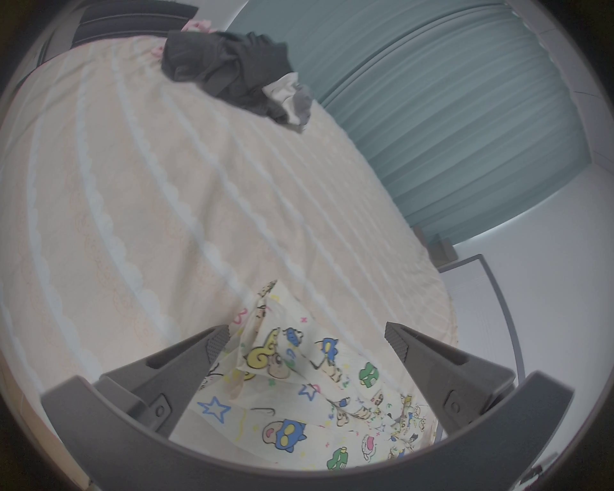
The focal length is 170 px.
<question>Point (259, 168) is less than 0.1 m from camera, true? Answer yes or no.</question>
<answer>no</answer>
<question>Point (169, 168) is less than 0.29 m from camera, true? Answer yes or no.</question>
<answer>yes</answer>
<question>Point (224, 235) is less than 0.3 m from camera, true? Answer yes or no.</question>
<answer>yes</answer>
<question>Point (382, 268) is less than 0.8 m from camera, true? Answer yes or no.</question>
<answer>yes</answer>
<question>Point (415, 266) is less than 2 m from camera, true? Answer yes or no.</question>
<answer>yes</answer>
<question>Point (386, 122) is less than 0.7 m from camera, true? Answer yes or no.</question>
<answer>no</answer>
